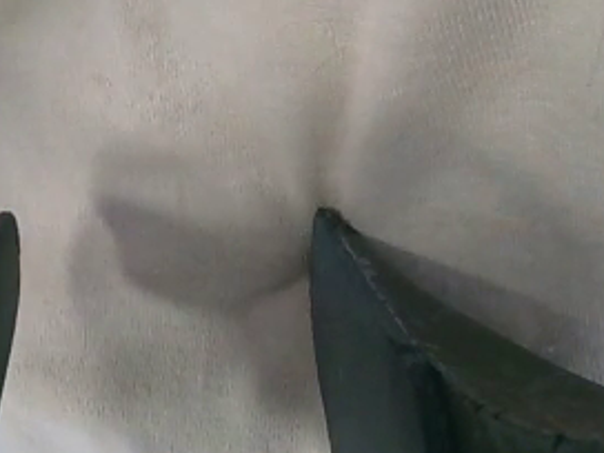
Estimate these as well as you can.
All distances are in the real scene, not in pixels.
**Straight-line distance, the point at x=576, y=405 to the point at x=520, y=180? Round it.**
2 in.

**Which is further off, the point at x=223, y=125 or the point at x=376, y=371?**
The point at x=223, y=125.

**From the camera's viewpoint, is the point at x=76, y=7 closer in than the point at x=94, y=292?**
Yep.

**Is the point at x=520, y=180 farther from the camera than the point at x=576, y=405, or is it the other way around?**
The point at x=520, y=180.

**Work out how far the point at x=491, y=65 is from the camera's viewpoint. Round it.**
5 in.

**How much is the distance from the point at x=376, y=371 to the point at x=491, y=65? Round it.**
2 in.

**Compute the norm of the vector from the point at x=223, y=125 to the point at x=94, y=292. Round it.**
2 in.

